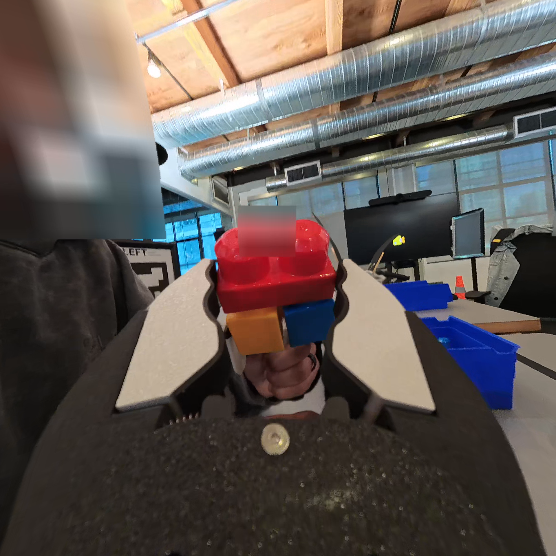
- Tell me the distance from the viewpoint to the red two-stud block @ column 275, row 288. (Unit: inches) Reply in plain English.
- The camera sees the red two-stud block @ column 275, row 288 at a depth of 4.8 inches.
- Tell me the distance from the viewpoint to the yellow block @ column 255, row 331. (Unit: inches) Reply in plain English.
- The camera sees the yellow block @ column 255, row 331 at a depth of 5.6 inches.
- Tell me the distance from the viewpoint to the blue block @ column 309, row 322. (Unit: inches) Reply in plain English.
- The camera sees the blue block @ column 309, row 322 at a depth of 5.6 inches.
- Tell me the distance from the viewpoint to the surface at column 465, row 186. (Unit: inches) Reply in plain English.
- The camera sees the surface at column 465, row 186 at a depth of 181.7 inches.
